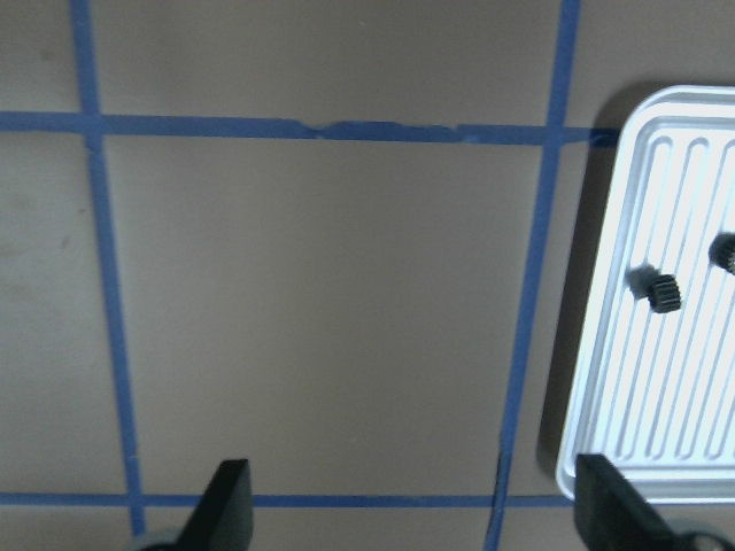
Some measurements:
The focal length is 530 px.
Prompt: you're the gripper. is the ribbed metal tray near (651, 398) less than 0.4 m from your fingertips?
Response: yep

